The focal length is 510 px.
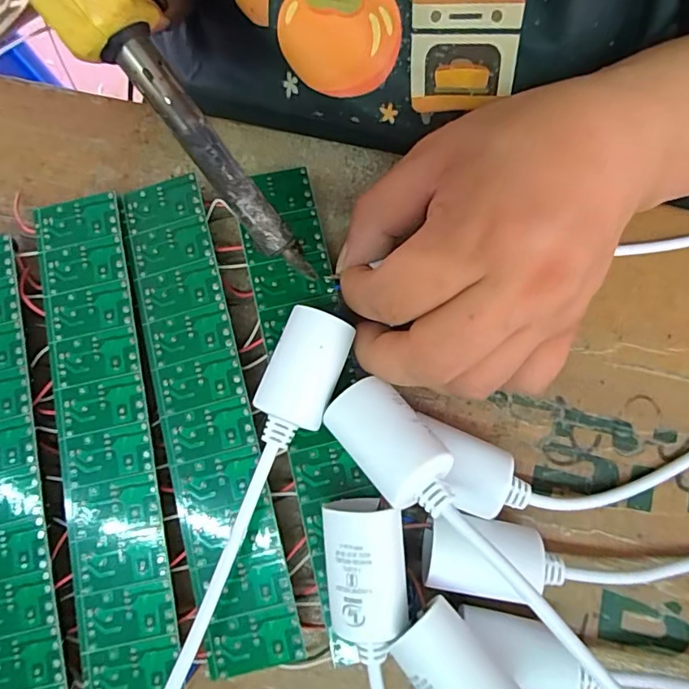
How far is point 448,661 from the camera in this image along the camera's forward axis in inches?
6.84

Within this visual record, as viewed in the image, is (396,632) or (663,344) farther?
(663,344)

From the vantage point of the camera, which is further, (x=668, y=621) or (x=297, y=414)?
(x=668, y=621)

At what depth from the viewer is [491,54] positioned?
199mm

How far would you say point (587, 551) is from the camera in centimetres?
22.1

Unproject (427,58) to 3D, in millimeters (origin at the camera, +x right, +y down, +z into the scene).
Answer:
(35, -120, 206)

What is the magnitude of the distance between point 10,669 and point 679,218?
1.129 feet

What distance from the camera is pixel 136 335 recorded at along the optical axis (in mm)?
217

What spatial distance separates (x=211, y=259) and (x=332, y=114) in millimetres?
83

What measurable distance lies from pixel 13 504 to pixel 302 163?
0.192 m

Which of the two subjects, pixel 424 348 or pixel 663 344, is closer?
pixel 424 348

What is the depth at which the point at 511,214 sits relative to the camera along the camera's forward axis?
0.509 feet

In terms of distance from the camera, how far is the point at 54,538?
0.211 m

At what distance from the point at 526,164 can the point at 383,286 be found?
6.0 centimetres

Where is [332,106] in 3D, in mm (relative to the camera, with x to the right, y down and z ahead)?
(-5, -103, 213)

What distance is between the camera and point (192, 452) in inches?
8.36

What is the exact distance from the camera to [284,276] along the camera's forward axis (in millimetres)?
223

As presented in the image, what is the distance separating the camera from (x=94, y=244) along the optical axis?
0.728ft

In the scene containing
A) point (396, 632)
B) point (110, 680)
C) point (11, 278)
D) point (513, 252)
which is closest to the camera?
point (513, 252)

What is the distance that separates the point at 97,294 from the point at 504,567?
0.190m

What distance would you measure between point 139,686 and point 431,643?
0.113m

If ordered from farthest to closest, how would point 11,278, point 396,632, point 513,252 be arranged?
point 11,278 > point 396,632 > point 513,252

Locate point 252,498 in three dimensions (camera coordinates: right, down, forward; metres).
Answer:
(-0.035, 0.057, 0.196)
